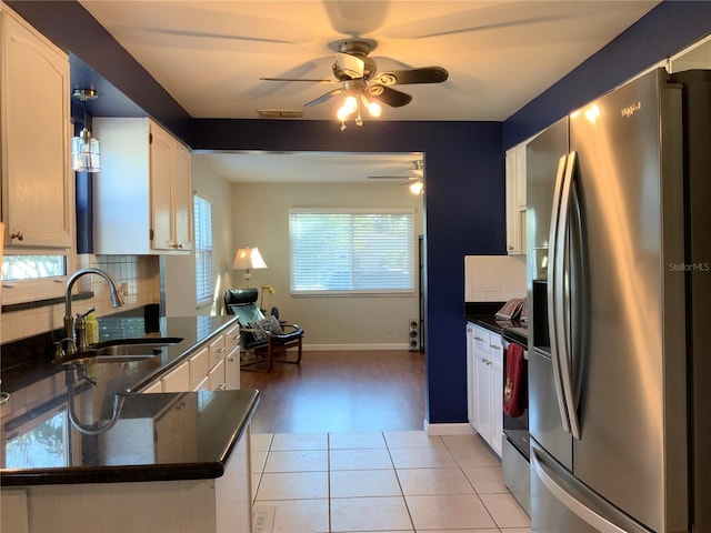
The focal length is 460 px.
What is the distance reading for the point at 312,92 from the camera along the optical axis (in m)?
2.83

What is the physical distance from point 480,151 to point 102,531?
3275mm

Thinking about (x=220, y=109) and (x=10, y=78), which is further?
(x=220, y=109)

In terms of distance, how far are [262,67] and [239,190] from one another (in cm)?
443

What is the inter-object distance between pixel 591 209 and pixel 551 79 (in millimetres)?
1647

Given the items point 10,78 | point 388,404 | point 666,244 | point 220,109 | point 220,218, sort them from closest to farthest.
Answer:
1. point 666,244
2. point 10,78
3. point 220,109
4. point 388,404
5. point 220,218

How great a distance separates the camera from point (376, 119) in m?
3.38

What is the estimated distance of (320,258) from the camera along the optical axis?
6.80m

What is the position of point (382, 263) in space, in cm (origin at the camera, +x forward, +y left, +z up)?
(686, -41, 4)

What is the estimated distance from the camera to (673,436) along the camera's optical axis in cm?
116

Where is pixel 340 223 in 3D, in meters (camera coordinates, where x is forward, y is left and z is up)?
(6.80, 0.22, 0.64)

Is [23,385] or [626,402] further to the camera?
[23,385]

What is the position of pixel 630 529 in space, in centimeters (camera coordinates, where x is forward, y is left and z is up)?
(126, -76, -73)

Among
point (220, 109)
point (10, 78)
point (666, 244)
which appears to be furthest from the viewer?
point (220, 109)

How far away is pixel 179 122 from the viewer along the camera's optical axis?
3.04 m

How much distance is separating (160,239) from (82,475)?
1942 millimetres

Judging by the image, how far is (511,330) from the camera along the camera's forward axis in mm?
2545

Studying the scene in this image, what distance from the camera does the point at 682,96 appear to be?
117 cm

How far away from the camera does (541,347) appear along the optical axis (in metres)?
1.78

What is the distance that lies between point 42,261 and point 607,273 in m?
2.33

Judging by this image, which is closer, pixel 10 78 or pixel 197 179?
pixel 10 78

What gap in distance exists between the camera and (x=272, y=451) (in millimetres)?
3160

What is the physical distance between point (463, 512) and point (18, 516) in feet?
6.72
